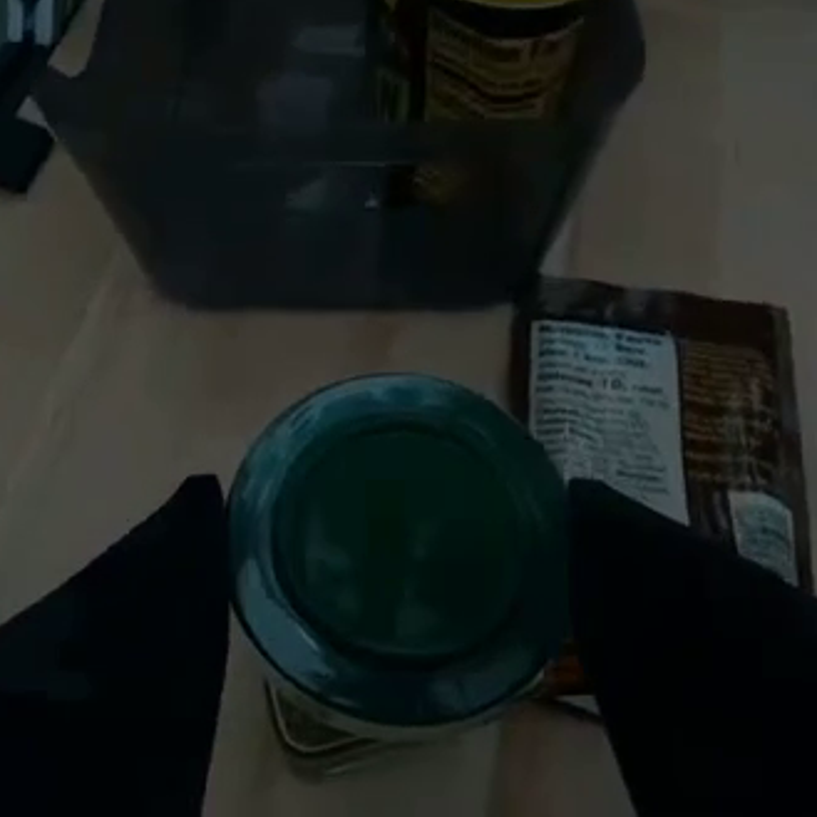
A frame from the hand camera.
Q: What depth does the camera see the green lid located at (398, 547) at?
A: 3.9 inches.
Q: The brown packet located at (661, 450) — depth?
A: 8.0 inches.
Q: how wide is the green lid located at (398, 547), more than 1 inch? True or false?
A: True.
